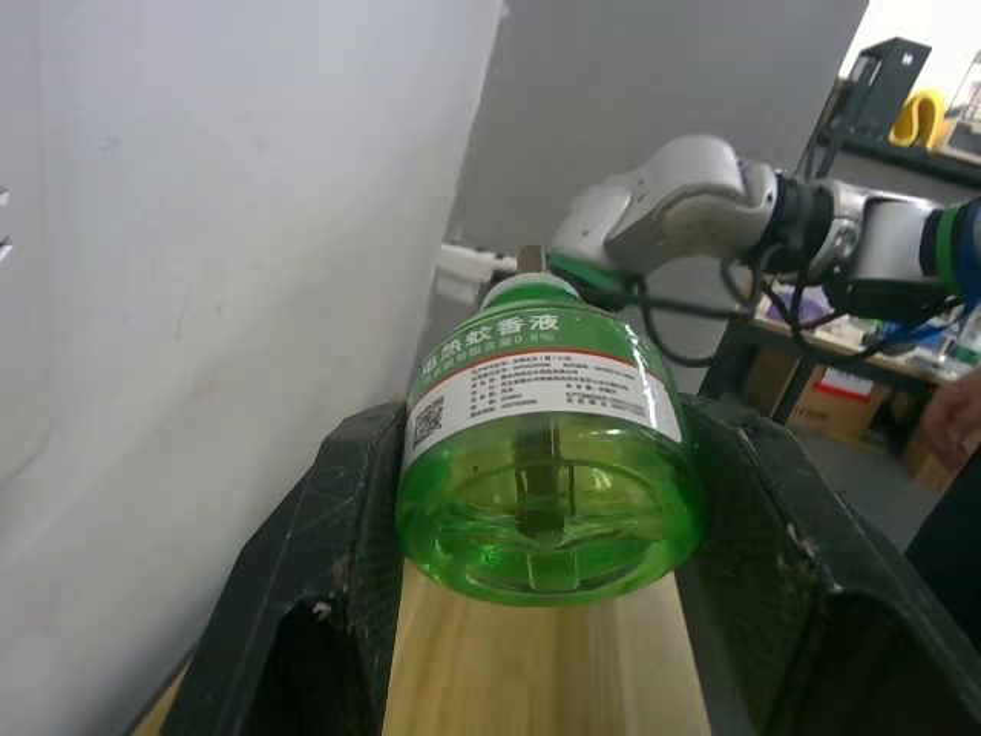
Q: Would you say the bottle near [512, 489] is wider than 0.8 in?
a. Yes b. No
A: a.
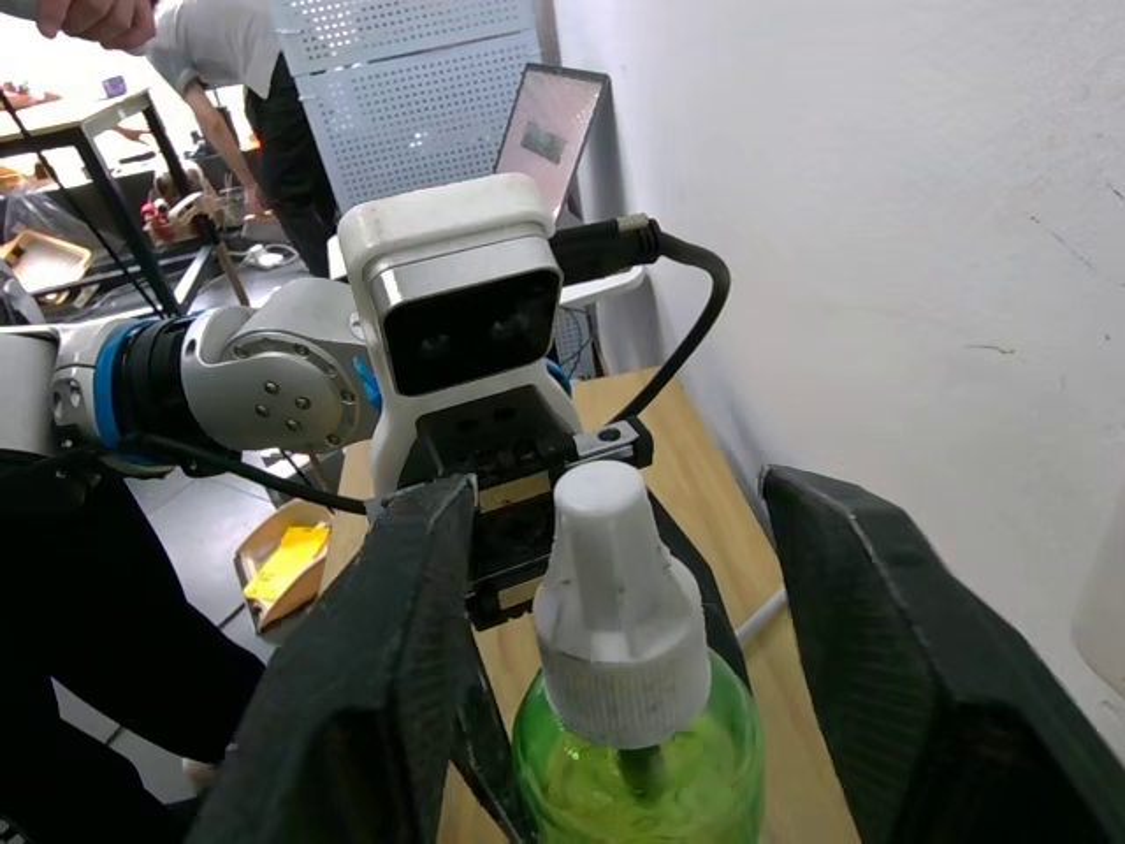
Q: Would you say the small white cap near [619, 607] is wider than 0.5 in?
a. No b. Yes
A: b.
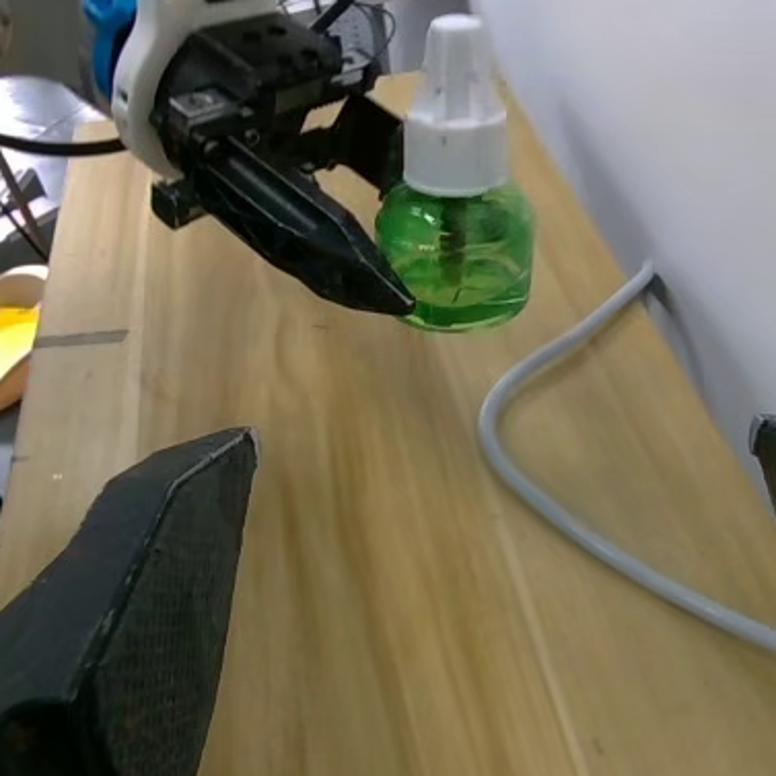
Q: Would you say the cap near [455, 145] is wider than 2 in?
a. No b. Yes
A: a.
